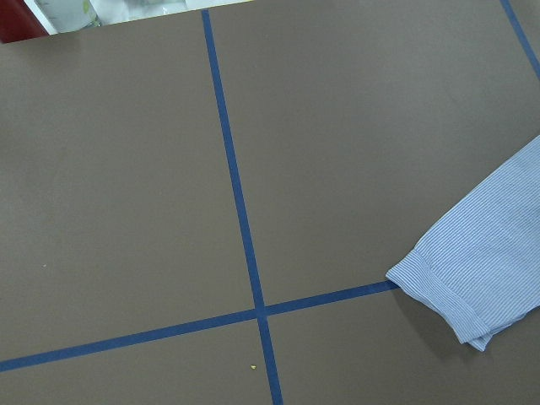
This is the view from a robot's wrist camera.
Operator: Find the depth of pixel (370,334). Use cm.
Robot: 40.4 centimeters
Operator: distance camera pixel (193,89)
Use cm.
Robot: 49.2 centimeters
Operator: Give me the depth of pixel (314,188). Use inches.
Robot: 17.8 inches
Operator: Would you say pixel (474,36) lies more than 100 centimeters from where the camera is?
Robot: no
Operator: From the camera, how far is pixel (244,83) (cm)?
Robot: 49.4 centimeters
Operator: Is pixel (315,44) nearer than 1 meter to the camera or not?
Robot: yes
